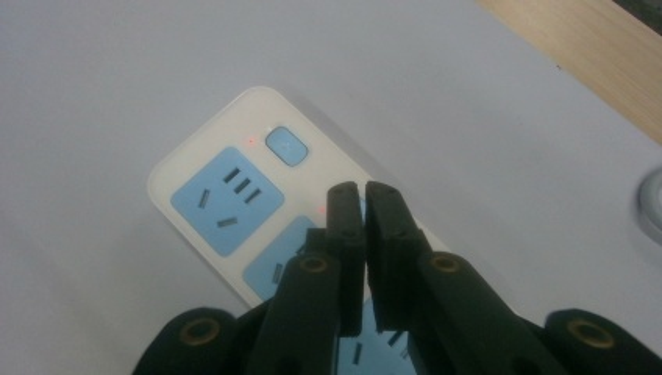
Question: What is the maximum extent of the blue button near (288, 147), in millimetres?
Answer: Approximately 18 millimetres

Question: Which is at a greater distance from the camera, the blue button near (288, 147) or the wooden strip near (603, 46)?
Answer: The wooden strip

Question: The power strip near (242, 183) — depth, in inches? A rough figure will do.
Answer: Approximately 5 inches

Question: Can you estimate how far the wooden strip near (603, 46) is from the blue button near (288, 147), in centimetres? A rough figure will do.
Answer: Approximately 24 centimetres

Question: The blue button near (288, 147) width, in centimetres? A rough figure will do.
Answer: Approximately 1 centimetre

